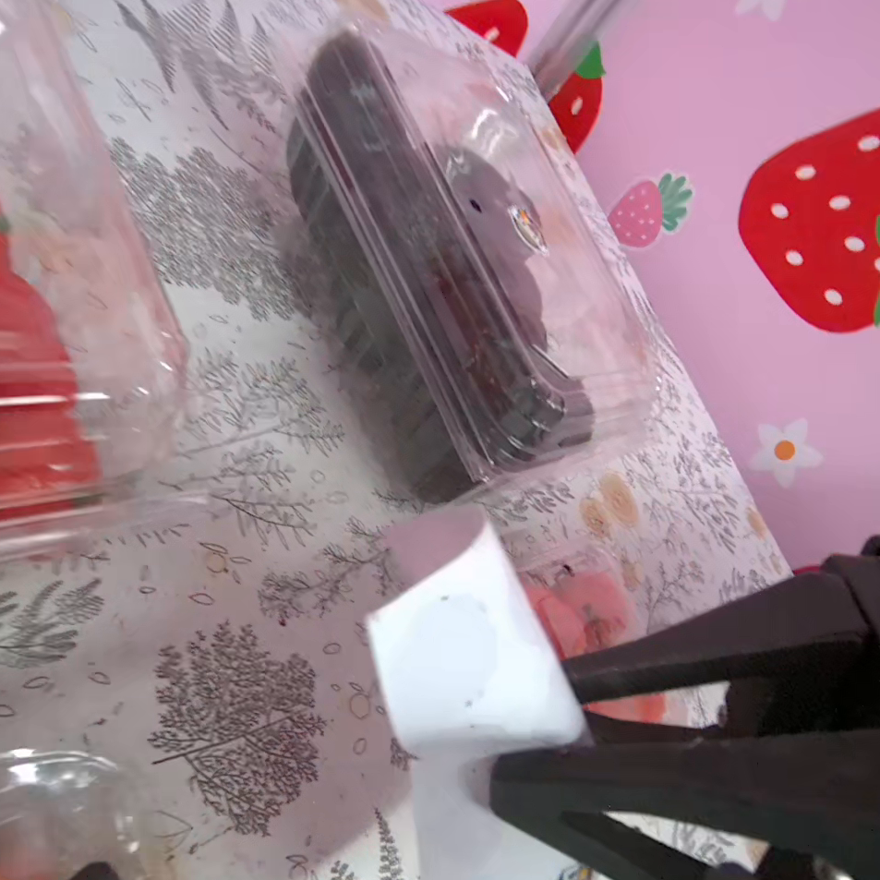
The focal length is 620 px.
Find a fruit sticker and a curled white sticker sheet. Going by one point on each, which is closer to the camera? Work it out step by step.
Fruit sticker: pixel (870, 196), depth ≈ 52.8 cm
Curled white sticker sheet: pixel (476, 688), depth ≈ 11.4 cm
Compare the depths: 11.4 < 52.8
Closer to the camera: curled white sticker sheet
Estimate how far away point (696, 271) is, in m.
0.632
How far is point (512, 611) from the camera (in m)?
0.113
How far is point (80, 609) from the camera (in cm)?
18.0
